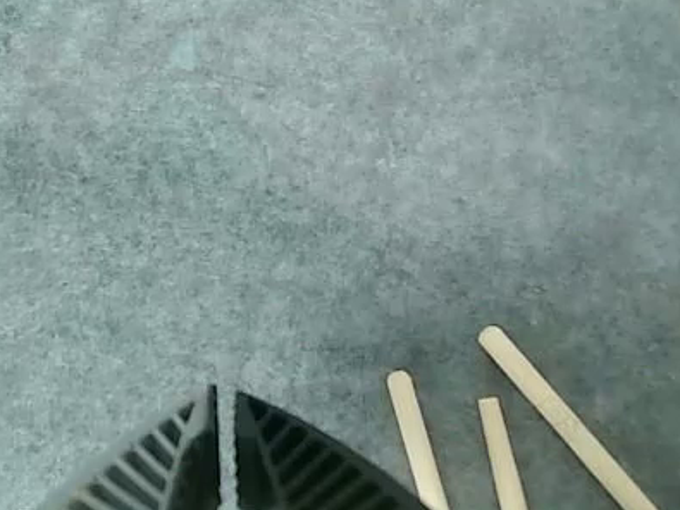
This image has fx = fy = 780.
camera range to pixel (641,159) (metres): 0.195
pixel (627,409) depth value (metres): 0.185
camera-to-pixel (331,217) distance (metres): 0.192
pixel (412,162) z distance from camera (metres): 0.194
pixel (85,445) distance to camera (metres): 0.183
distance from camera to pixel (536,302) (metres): 0.189
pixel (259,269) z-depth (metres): 0.190
